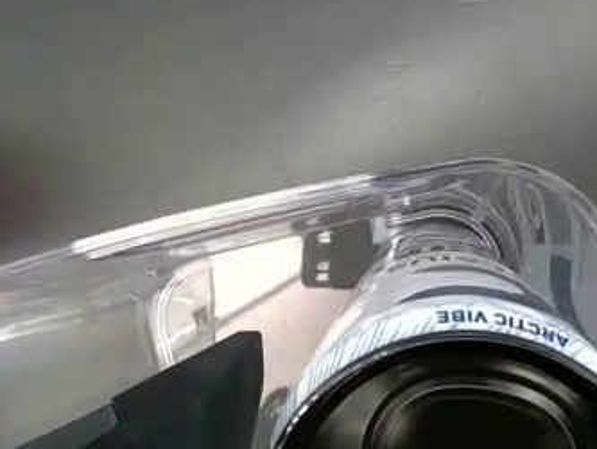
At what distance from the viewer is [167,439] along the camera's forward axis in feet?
0.232

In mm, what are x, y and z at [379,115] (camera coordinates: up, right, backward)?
(42, 32, -228)

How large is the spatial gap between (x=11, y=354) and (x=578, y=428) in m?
0.251

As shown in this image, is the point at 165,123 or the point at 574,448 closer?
the point at 574,448

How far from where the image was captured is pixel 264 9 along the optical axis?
9.22 inches

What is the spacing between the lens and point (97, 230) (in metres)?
0.253

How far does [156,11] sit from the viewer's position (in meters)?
0.243

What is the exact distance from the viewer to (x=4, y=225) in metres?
0.261

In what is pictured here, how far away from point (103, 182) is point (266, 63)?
0.083 m

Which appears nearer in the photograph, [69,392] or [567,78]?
[567,78]

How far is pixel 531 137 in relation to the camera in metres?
0.217

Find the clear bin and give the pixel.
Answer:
(69, 291)

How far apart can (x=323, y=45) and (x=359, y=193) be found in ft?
0.193

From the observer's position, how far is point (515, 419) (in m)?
0.068

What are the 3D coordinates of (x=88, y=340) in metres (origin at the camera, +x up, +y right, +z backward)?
(-0.049, -0.086, -0.253)

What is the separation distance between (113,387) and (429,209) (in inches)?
6.00

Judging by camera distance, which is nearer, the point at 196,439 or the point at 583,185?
the point at 196,439

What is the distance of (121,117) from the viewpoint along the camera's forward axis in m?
0.248
